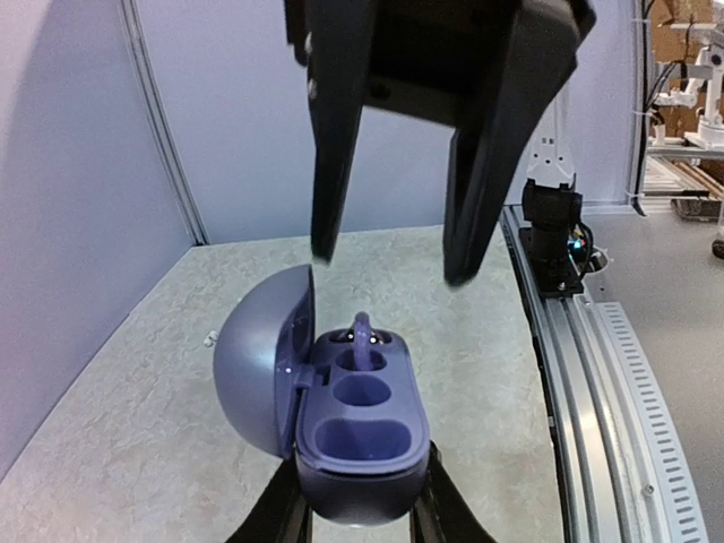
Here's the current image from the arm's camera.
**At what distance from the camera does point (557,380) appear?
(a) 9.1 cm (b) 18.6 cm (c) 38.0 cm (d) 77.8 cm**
(c) 38.0 cm

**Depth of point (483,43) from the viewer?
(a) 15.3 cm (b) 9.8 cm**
(b) 9.8 cm

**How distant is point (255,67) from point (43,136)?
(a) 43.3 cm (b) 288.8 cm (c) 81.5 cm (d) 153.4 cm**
(a) 43.3 cm

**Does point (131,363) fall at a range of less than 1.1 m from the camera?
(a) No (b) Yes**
(b) Yes

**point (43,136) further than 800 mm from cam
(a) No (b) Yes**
(a) No

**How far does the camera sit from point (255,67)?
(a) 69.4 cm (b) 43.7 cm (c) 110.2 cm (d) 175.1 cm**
(a) 69.4 cm

